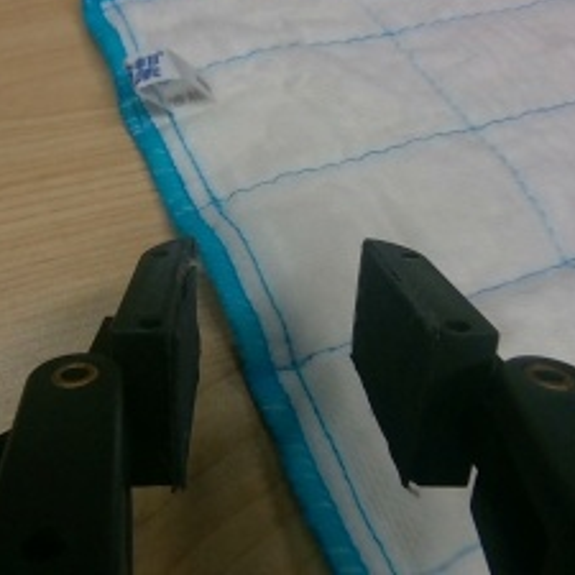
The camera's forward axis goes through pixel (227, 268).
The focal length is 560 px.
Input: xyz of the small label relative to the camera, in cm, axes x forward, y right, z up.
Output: [16.5, -1.7, 5.5]
